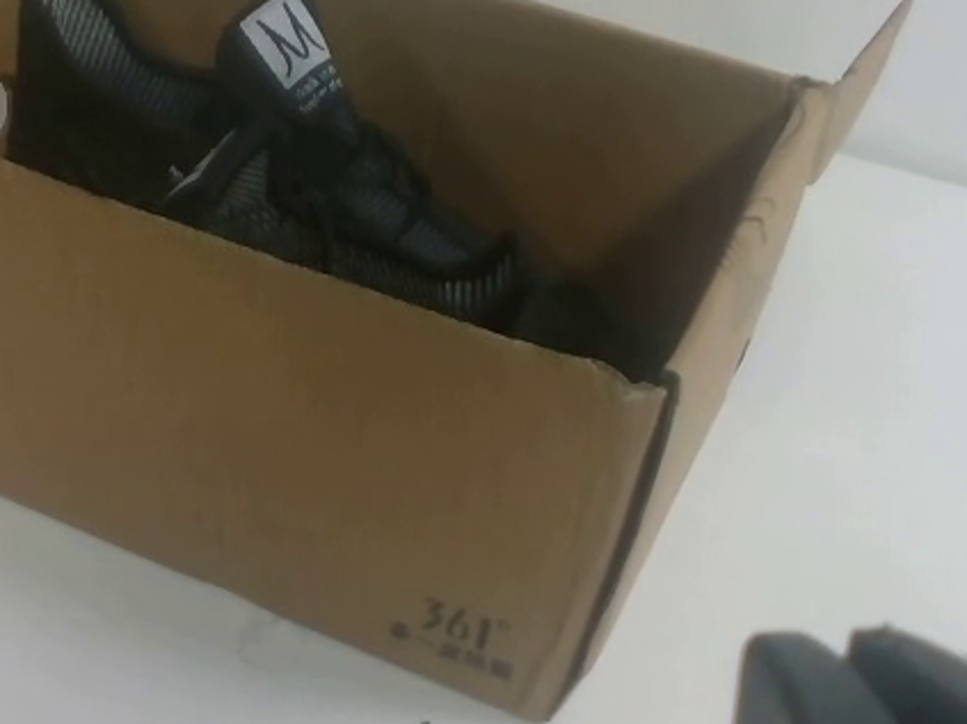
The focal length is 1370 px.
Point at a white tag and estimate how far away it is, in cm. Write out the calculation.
Location: (286, 35)
Edge pixels: (264, 5), (312, 69)
Apparent size = √((312 − 264)² + (69 − 5)²) = 80 px
Physical size ≈ 2.6 cm
Depth = focal length × physical size / apparent size = 1370 × 2.6 / 80 = 44.5 cm
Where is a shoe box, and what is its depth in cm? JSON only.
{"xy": [428, 489], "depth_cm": 35.4}
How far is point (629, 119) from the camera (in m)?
0.50
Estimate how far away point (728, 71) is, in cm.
48.0
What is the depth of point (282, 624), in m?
0.41
